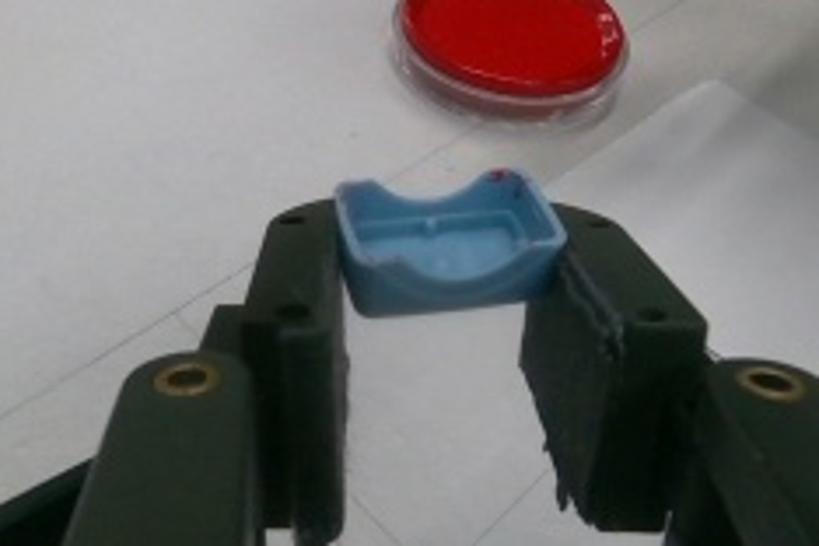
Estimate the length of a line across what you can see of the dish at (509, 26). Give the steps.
Real size ≈ 7.6 cm
Edge pixels: (398, 18), (626, 56)
Apparent size = √((626 - 398)² + (56 - 18)²) = 231 px
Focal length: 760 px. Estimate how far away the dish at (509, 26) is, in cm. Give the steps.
Distance from the camera = focal length × real size / apparent size = 760 × 7.6 / 231 = 25.0 cm
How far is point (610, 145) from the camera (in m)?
0.246
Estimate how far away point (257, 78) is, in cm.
25.0
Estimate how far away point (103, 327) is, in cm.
18.8
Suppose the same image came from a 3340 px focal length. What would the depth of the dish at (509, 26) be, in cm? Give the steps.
Distance from the camera = focal length × real size / apparent size = 3340 × 7.6 / 231 = 109.9 cm
